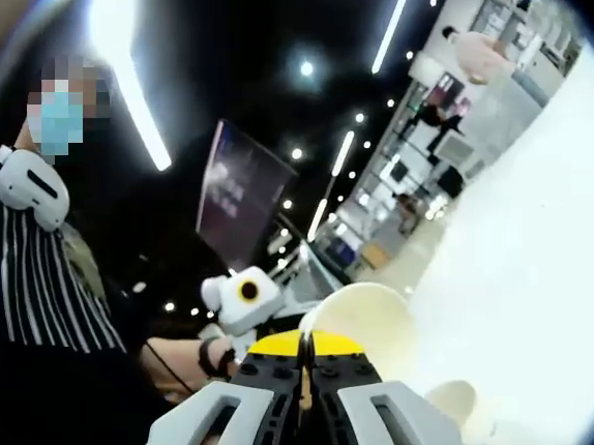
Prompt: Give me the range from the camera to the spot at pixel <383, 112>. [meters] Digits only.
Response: 4.58

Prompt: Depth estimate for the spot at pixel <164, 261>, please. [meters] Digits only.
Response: 3.09

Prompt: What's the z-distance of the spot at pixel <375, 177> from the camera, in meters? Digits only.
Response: 5.35

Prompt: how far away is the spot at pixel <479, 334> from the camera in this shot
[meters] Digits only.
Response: 0.23

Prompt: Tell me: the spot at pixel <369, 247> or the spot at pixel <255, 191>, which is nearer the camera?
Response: spot at pixel <255, 191>

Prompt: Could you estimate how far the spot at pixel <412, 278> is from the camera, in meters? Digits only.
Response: 2.89

